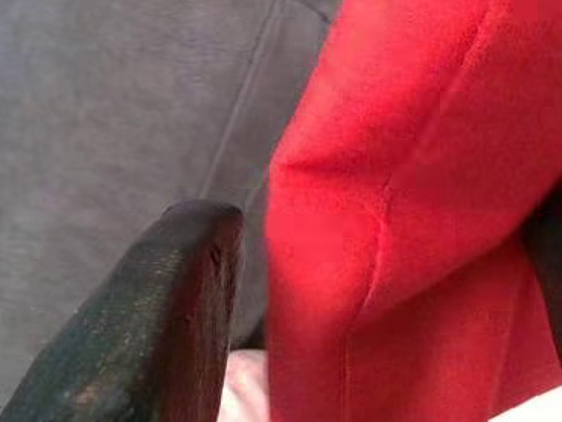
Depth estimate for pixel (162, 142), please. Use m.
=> 0.392m.
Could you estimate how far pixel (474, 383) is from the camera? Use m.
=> 0.107m.
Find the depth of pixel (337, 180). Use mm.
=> 77mm.
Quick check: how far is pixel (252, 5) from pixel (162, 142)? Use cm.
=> 10.2cm.
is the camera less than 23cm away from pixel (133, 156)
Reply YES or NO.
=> NO.
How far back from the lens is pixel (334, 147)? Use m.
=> 0.075m.
